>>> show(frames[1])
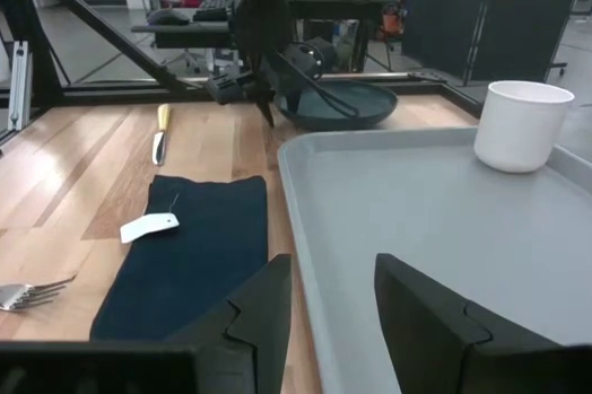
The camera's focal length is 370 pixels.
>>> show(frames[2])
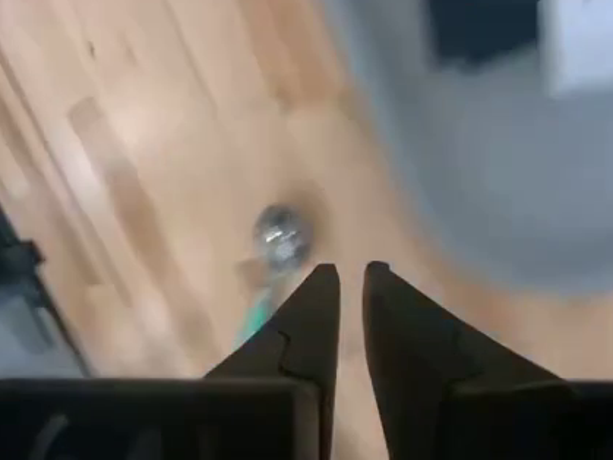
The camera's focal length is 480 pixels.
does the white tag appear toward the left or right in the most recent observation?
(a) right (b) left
(a) right
